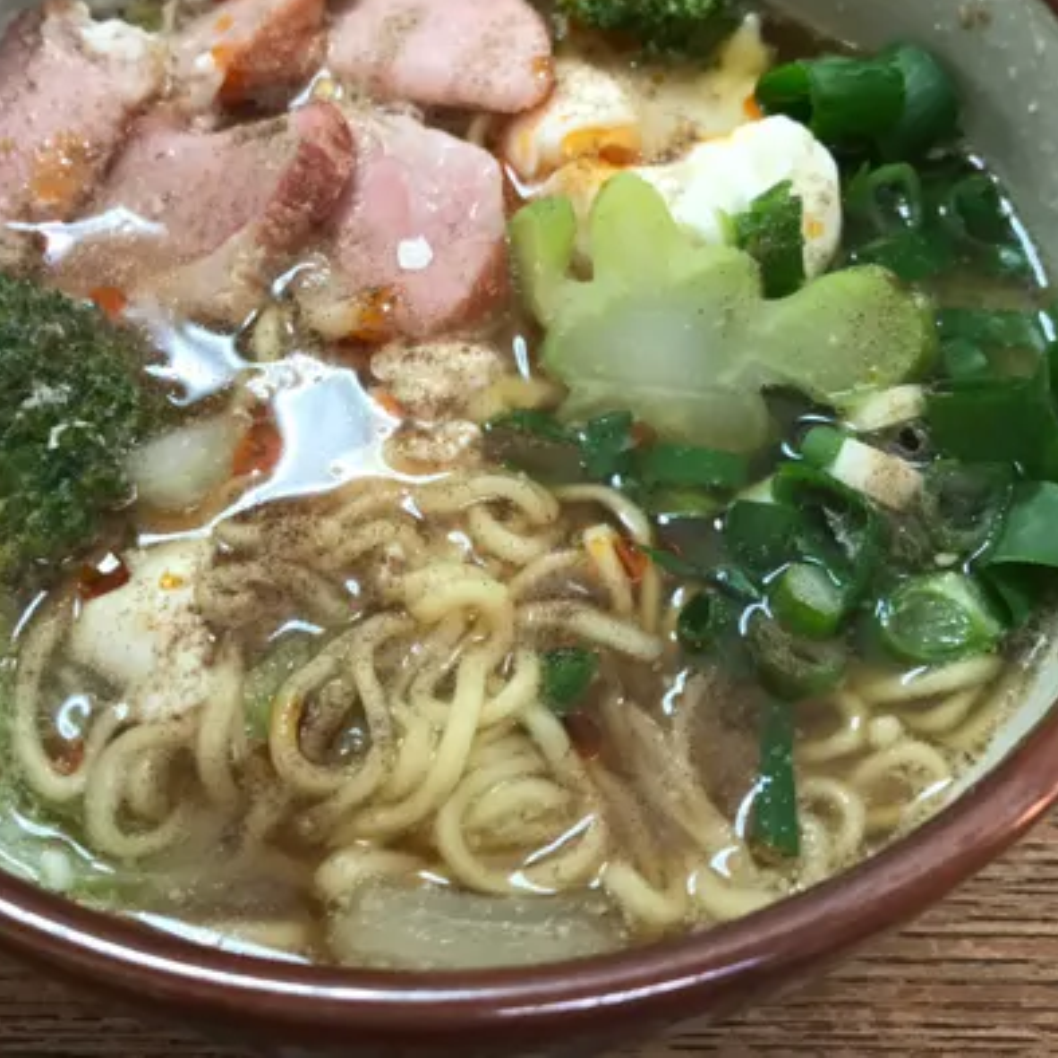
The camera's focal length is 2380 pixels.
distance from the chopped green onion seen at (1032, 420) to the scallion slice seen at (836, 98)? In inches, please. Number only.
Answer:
2.1
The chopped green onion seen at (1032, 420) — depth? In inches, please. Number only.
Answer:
11.4
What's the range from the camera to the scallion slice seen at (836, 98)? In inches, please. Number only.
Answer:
12.5
